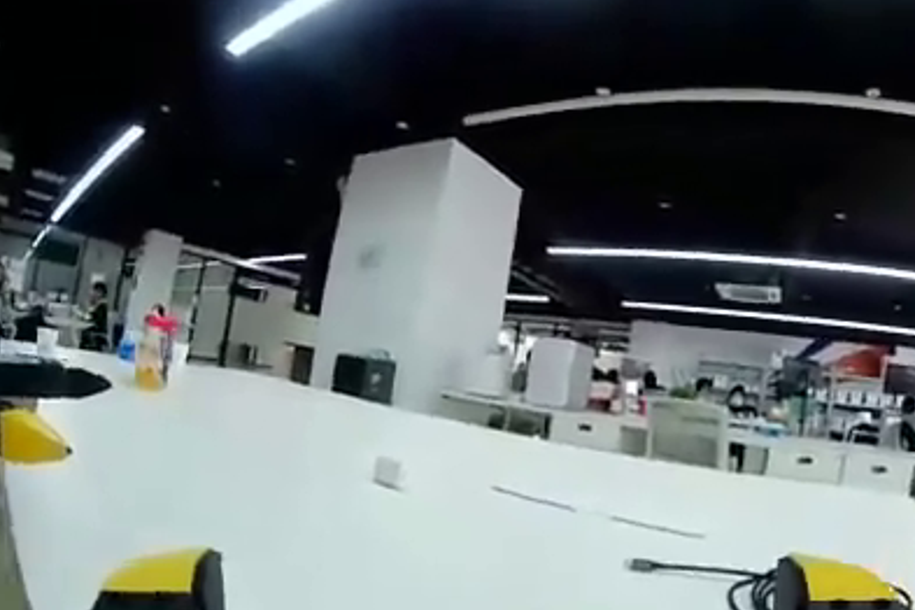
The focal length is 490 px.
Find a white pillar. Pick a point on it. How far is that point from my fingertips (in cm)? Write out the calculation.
Where the fingertips would meet: at (537, 550), depth ≈ 12.8 cm
White pillar: at (420, 252), depth ≈ 349.4 cm
Forward = object depth − fingertip depth = 349.4 − 12.8 = 336.6 cm
Right of the fingertips ≈ -56.4 cm
Down from the fingertips ≈ -76.2 cm
Straight-line distance = √(forward² + right² + down²) = √(336.6² + (-56.4)² + (-76.2)²) = 349.7 cm
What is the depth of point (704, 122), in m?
2.891
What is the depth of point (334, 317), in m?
3.812
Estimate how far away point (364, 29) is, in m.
2.433
